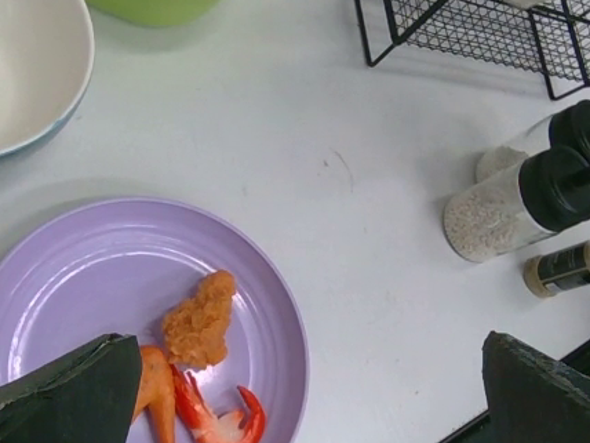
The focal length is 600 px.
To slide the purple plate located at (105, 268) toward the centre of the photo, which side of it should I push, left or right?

left

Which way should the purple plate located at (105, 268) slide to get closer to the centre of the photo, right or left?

right

